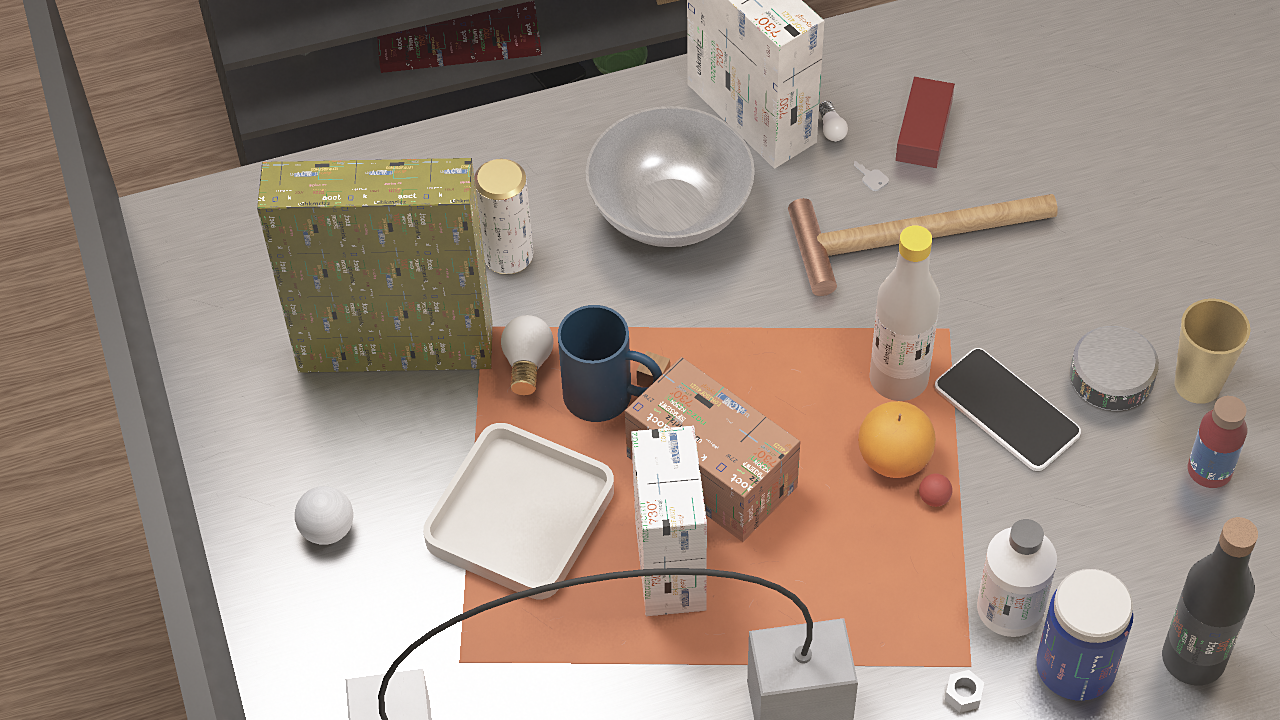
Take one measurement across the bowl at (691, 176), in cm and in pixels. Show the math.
Physical size ≈ 17.6 cm
Opposite edges: (586, 176), (753, 176)
Apparent size = 753 - 586 = 167 px
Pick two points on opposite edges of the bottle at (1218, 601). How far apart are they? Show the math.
Physical size ≈ 5.7 cm
Opposite edges: (1183, 588), (1246, 612)
Apparent size = √((1246 - 1183)² + (612 - 588)²) = 67 px
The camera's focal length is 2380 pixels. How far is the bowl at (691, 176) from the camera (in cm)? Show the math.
Depth = focal length · physical size / apparent size = 2380 · 17.6 / 167 = 250.8 cm
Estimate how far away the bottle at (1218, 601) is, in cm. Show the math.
Depth = focal length · physical size / apparent size = 2380 · 5.7 / 67 = 202.5 cm
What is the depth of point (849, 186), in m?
2.554
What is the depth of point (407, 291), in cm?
231.6
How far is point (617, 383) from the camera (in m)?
2.346
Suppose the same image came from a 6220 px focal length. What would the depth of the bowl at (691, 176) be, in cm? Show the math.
Depth = focal length · physical size / apparent size = 6220 · 17.6 / 167 = 655.5 cm
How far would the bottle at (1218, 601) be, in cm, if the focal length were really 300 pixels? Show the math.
Depth = focal length · physical size / apparent size = 300 · 5.7 / 67 = 25.5 cm
